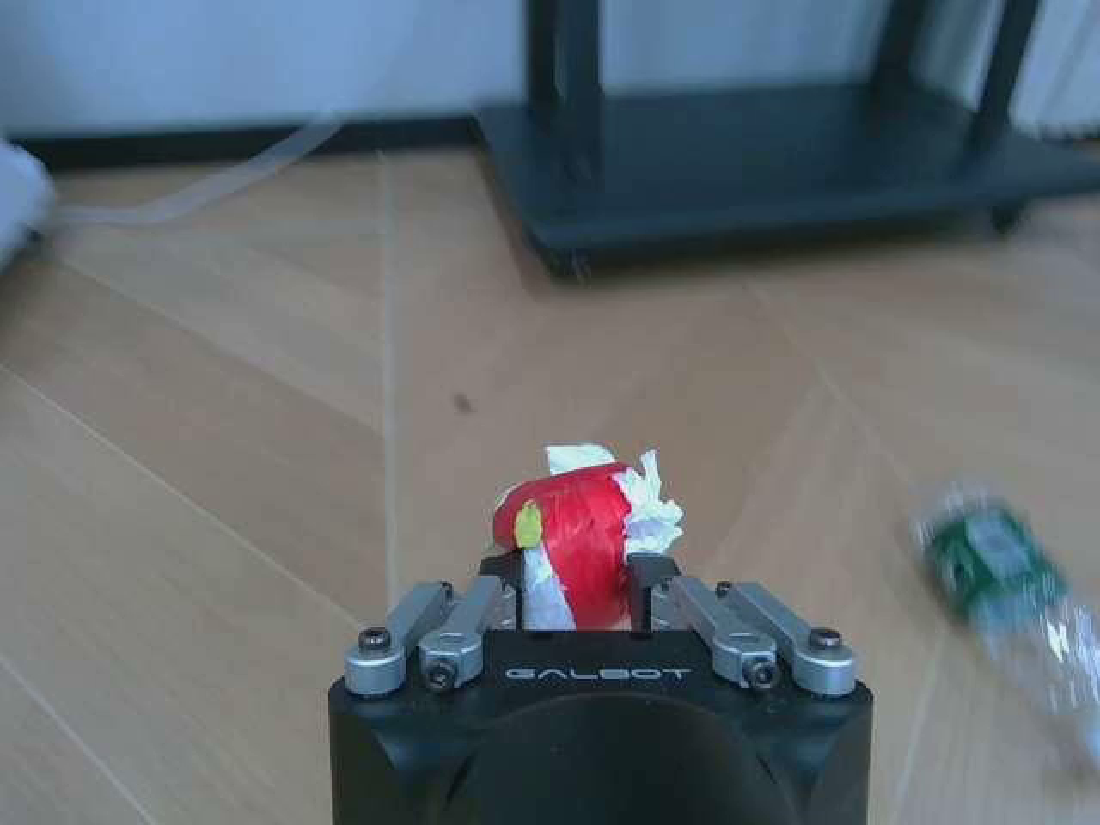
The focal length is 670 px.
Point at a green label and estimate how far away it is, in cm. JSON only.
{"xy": [983, 554], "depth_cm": 39.7}
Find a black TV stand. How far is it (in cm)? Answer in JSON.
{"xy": [602, 172], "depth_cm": 75.0}
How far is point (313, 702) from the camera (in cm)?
38.7
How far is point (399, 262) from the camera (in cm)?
77.6
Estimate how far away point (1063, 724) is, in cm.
38.3
